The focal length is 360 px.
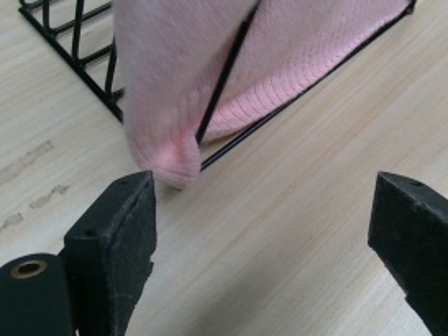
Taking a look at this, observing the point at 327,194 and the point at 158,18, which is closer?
the point at 158,18

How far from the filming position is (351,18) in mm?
200

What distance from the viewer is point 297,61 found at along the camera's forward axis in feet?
0.64

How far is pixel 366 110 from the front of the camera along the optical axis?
7.57 inches

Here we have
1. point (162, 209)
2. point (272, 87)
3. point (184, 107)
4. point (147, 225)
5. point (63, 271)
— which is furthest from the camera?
point (272, 87)

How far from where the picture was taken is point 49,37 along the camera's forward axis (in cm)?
21.4

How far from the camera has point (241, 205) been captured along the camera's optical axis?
16.6cm

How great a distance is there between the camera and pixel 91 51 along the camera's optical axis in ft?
0.70

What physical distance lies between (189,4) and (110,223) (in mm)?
57

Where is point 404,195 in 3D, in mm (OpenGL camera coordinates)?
(43, -7, -84)

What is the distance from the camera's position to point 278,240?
159 mm

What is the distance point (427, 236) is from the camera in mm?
76

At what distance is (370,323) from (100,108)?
0.542ft

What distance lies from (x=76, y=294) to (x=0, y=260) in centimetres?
10.9

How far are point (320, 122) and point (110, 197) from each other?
5.26 inches

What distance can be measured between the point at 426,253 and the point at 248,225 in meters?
0.09

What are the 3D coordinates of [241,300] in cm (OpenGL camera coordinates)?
(0.8, -5.5, -14.7)

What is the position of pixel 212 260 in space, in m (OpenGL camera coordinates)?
(-0.005, -0.040, -0.155)

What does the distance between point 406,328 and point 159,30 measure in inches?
5.67

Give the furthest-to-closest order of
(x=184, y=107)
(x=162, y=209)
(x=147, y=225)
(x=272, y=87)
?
(x=272, y=87) > (x=162, y=209) > (x=184, y=107) > (x=147, y=225)

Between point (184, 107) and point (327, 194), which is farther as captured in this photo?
point (327, 194)

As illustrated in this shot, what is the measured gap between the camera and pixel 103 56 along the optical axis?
21.2 cm

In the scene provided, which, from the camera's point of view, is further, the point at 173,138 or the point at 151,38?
the point at 173,138
